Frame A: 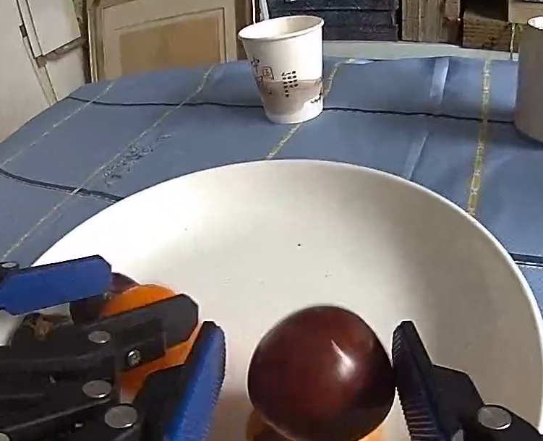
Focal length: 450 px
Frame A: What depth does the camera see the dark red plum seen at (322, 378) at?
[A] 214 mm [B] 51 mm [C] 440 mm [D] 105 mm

D

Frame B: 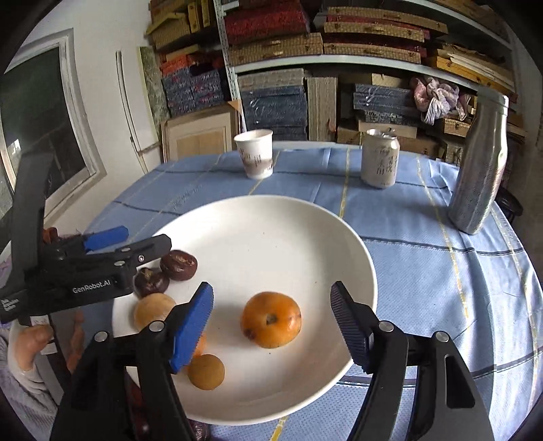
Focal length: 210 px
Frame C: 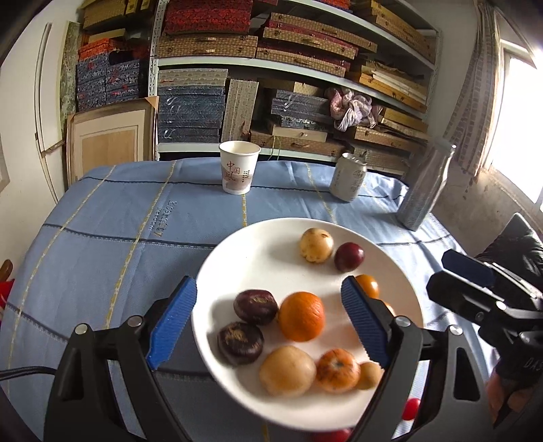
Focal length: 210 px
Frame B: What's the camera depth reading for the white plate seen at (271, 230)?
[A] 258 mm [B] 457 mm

A

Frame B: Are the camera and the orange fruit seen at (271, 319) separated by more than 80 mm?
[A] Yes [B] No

A

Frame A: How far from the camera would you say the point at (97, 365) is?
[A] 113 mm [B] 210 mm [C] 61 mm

A

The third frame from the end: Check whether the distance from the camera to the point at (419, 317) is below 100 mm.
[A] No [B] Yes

A

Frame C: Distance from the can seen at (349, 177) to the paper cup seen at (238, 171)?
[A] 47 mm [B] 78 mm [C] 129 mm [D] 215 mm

D

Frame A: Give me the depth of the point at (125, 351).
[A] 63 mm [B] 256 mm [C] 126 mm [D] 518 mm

C

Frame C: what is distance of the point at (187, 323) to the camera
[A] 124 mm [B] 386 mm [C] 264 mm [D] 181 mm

D

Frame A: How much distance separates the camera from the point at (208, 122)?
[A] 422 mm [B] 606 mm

A

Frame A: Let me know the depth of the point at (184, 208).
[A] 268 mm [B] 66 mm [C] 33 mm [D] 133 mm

A

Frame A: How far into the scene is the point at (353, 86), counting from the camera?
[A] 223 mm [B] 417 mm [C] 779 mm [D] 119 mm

B

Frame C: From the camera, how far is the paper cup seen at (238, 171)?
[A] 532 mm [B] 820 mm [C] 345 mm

C

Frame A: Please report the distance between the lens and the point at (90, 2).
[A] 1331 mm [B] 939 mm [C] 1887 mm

A

